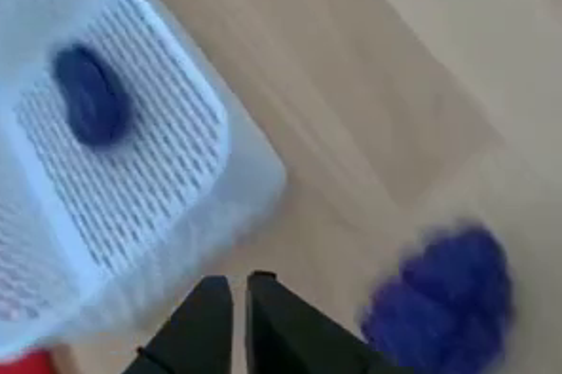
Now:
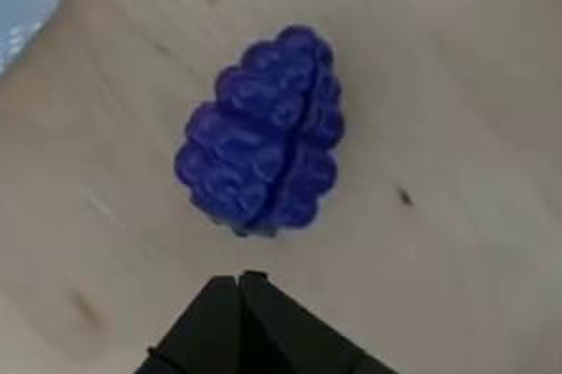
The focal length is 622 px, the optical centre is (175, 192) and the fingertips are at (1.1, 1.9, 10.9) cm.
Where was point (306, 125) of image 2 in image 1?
[478, 300]
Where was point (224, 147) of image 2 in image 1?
[404, 307]
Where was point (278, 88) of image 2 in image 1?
[453, 264]
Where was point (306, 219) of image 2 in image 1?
out of view
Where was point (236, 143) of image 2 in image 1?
[415, 306]
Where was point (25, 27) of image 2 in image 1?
[252, 209]
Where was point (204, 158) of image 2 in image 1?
[385, 315]
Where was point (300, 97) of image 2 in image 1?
[473, 274]
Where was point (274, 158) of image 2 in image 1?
[448, 325]
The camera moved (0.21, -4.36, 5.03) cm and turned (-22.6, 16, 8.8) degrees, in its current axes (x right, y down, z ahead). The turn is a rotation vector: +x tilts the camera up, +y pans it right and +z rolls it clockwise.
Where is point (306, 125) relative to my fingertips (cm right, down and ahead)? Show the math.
In image 1: (478, 300)
Lens distortion: small
With the camera's turn undone = (478, 300) rotated by (22.6, -16, -8.8) degrees = (281, 20)
Shift in y = 20 - 125 = -105 px
Pixels from centre = 20 - 192 = -172 px
Depth = (focal length * move down - pixels from centre * move ahead) / shift = (622 * (-4.36) - (-172) * 5.03) / (-105) = (-2711.92 - (-865.16)) / (-105) = -1846.76 / (-105) = 17.6 cm
Right of the camera = (x - centre x) * depth / focal length = (306 - 175) * 17.6 / 622 = 3.7 cm
Down from the camera = (y - centre y) * depth / focal length = (125 - 192) * 17.6 / 622 = -1.9 cm
From the fingertips = (right, down, depth) - fingertips = (3.7, -1.9, 17.6) - (1.1, 1.9, 10.9) = (2.6, -3.8, 6.7) cm
Is that point where the fingertips would close? no
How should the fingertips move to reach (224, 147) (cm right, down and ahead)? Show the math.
In image 1: (404, 307)
Lens distortion: small
With the camera's turn undone = (404, 307) rotated by (22.6, -16, -8.8) degrees = (217, 36)
Shift in y = 36 - 147 = -111 px
Pixels from centre = 36 - 192 = -156 px
Depth = (focal length * move down - pixels from centre * move ahead) / shift = (622 * (-4.36) - (-156) * 5.03) / (-111) = (-2711.92 - (-784.68)) / (-111) = -1927.24 / (-111) = 17.4 cm
Right of the camera = (x - centre x) * depth / focal length = (224 - 175) * 17.4 / 622 = 1.4 cm
Down from the camera = (y - centre y) * depth / focal length = (147 - 192) * 17.4 / 622 = -1.3 cm
From the fingertips = (right, down, depth) - fingertips = (1.4, -1.3, 17.4) - (1.1, 1.9, 10.9) = (0.3, -3.2, 6.5) cm
Is that point where the fingertips would close? no
